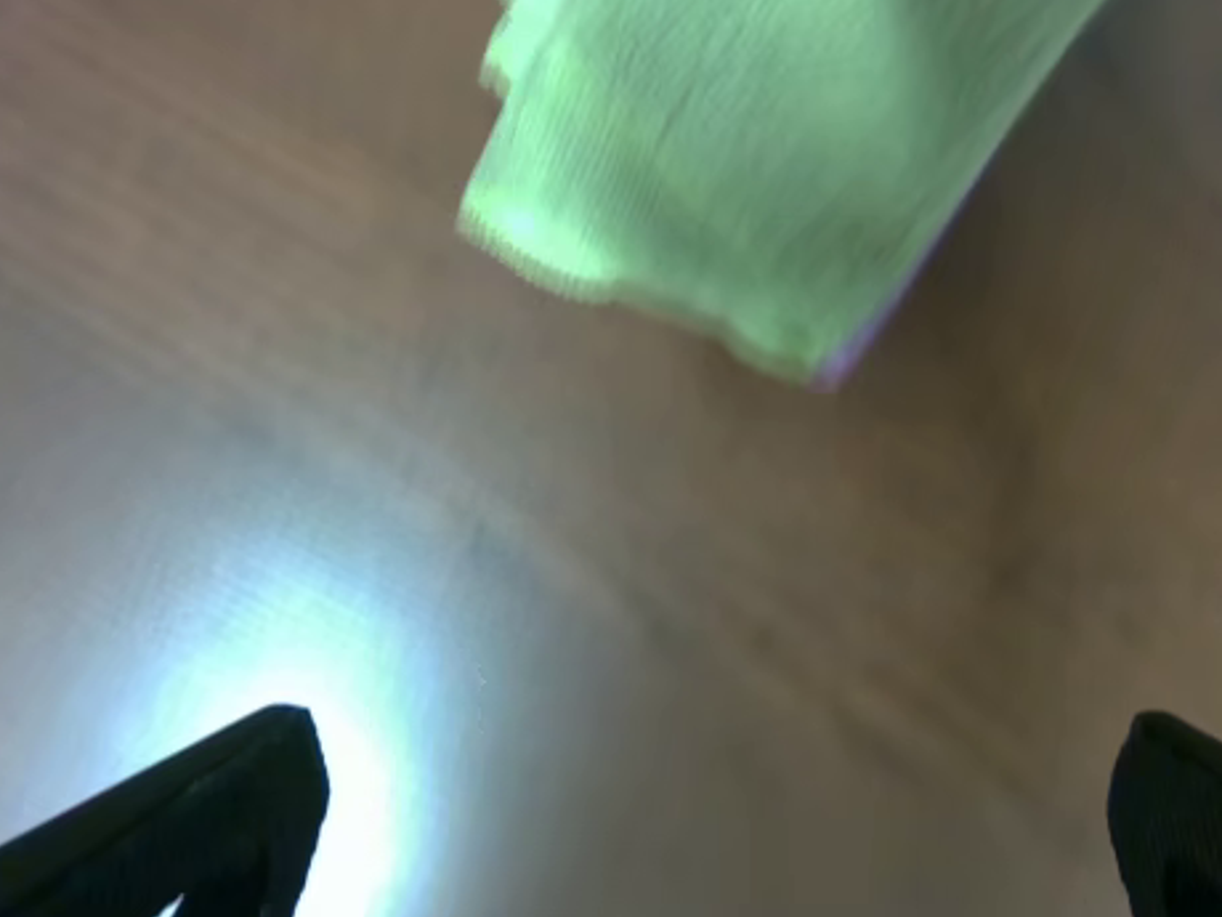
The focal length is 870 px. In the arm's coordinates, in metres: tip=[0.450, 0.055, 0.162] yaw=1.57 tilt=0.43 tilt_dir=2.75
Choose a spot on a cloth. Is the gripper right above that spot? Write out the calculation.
Cloth: at (761, 112)
Spot straight below the gripper: (612, 523)
Error right in the picture ≈ 0.031 m
Error up in the picture ≈ 0.105 m
Picture right, in the arm's axes = (cos(yaw), sin(yaw)) = (cos(1.57), sin(1.57)) = (0.001, 1.000)
Picture up, in the arm's axes = (-sin(yaw), cos(yaw)) = (-1.000, 0.001)
Move = error right × picture right + error up × picture up = 0.031 × (0.001, 1.000) + 0.105 × (-1.000, 0.001) = (-0.105, 0.031) m
Goal = tip + move = (0.450, 0.055) + (-0.105, 0.031) = (0.345, 0.086) m
Length of the move = √((-0.105)² + 0.031²) = 0.109 m
Lined up (within 0.02 m)? 0.109 ≥ 0.02, so no
